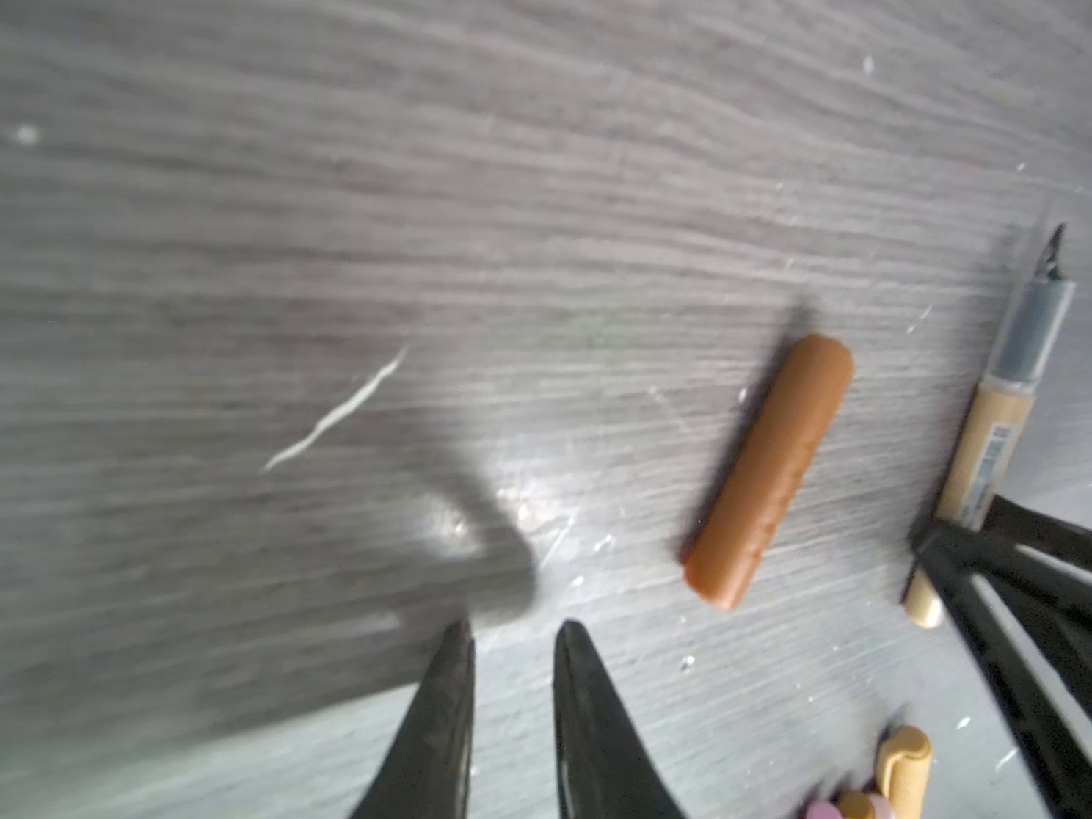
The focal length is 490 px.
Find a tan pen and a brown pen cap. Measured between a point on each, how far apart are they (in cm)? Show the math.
Tan pen: at (1004, 397), depth ≈ 14.0 cm
Brown pen cap: at (813, 379), depth ≈ 9.9 cm
Difference in the image plane ≈ 8.0 cm
Depth difference = 14.0 - 9.9 = 4.1 cm
Straight-line distance = √(difference in the image plane² + depth difference²) = √(8.0² + 4.1²) = 9.0 cm
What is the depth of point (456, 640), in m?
0.086
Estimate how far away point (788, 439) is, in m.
0.102
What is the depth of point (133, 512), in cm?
6.7
